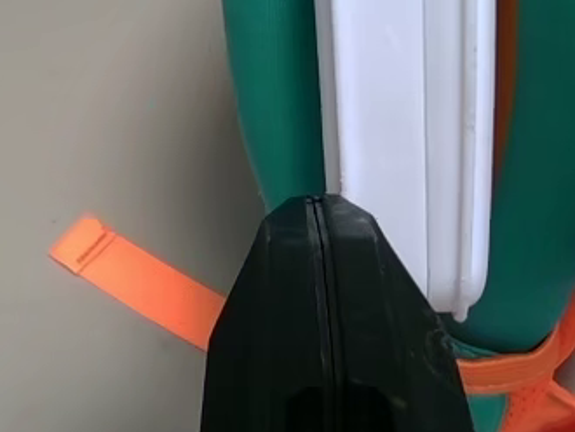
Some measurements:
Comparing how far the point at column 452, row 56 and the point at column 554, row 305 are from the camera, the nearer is the point at column 452, row 56.
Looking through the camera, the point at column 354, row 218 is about 0.105m away.
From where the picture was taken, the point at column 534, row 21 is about 0.111m away.
